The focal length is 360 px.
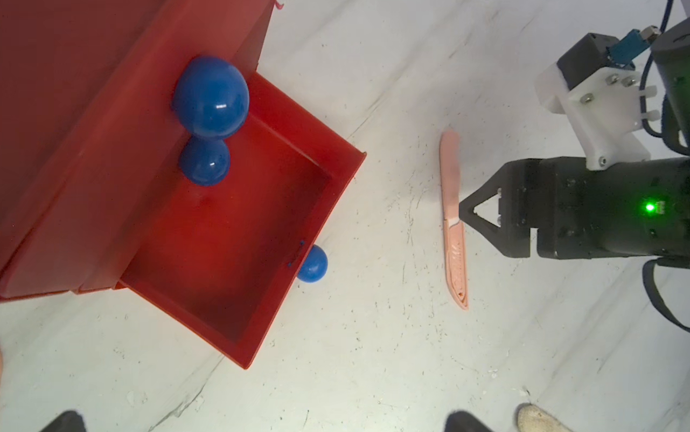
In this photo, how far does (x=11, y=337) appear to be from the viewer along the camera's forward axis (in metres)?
0.236

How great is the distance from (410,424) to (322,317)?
12.5 cm

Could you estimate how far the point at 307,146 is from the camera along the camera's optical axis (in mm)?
340

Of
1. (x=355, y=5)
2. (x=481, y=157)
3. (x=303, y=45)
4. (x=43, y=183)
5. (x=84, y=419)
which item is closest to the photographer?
(x=43, y=183)

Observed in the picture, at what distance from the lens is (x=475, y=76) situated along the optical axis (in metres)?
0.447

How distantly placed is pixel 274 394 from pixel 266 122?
232 mm

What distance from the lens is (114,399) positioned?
259 millimetres

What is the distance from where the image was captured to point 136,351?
0.886ft

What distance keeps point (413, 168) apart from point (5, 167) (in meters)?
0.354

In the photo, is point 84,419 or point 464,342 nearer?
point 84,419

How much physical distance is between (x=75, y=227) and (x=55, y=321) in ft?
0.707

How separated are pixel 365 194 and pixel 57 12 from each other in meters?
0.299

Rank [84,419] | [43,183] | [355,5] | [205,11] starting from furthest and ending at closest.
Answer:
[355,5], [84,419], [205,11], [43,183]

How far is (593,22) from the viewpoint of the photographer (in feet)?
1.728

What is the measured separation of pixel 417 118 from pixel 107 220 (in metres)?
0.337

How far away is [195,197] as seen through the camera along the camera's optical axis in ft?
1.008

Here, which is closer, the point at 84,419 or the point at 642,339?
the point at 84,419

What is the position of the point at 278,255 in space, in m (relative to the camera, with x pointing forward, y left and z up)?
(0.329, 0.063, -0.034)

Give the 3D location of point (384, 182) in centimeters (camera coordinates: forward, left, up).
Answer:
(38.3, -3.5, 3.2)

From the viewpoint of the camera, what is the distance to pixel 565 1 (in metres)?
0.515

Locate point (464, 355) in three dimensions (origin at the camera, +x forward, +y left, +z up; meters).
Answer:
(0.385, -0.112, -0.129)

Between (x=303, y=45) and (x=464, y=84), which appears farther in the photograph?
(x=464, y=84)

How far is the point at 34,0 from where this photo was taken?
0.300 ft
